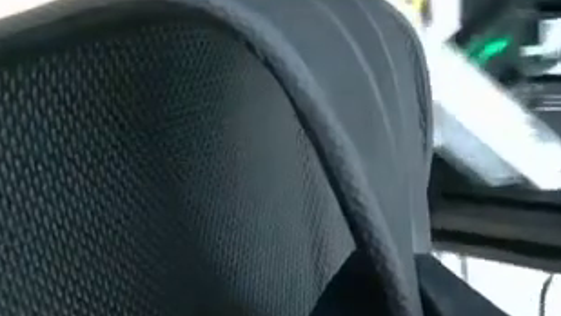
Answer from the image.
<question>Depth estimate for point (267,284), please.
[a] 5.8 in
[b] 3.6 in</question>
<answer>[a] 5.8 in</answer>
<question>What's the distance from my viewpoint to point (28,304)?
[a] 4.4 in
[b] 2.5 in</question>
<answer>[a] 4.4 in</answer>
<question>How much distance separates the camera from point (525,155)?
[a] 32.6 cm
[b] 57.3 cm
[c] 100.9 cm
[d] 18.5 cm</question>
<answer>[d] 18.5 cm</answer>
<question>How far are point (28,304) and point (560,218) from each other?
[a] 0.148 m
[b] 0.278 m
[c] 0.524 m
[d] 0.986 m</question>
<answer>[a] 0.148 m</answer>
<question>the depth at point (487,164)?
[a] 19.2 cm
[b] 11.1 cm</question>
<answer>[a] 19.2 cm</answer>
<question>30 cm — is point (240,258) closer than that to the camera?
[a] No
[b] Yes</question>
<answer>[b] Yes</answer>
